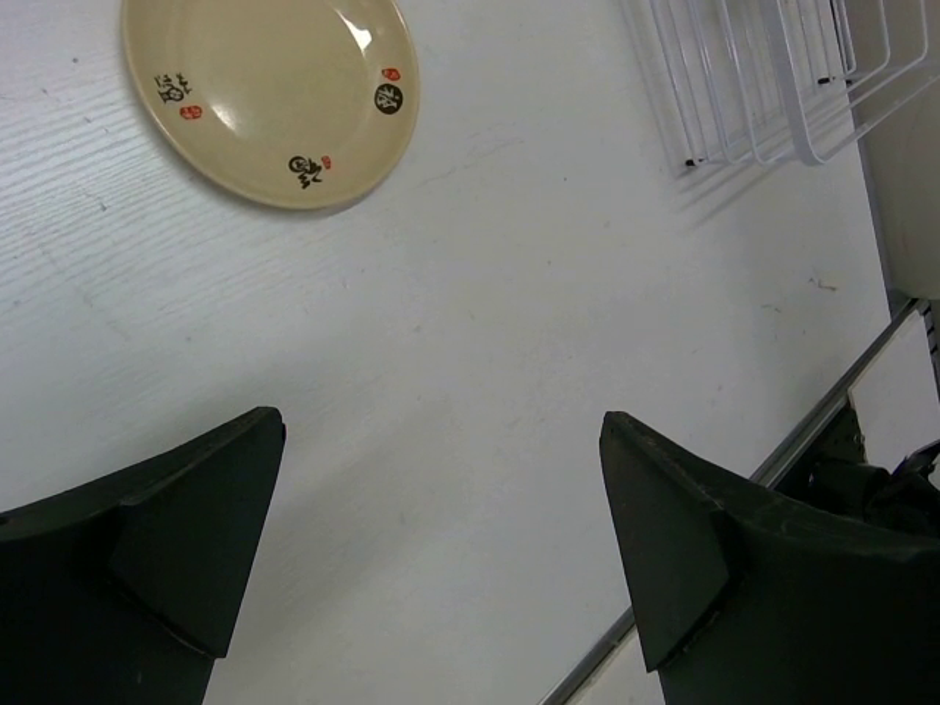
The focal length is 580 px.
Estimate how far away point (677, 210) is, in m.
0.484
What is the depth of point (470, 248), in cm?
38.1
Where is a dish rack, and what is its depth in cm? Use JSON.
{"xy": [859, 55], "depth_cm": 62.2}
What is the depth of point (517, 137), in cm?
39.5
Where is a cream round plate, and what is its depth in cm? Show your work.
Position in the image: (285, 99)
Endpoints: (144, 104), (417, 104)
Size in the image = 417 - 144 = 273 px
Physical size ~ 14.5 cm
Distance from the camera = focal length * physical size / size in the image = 580 * 14.5 / 273 = 30.8 cm
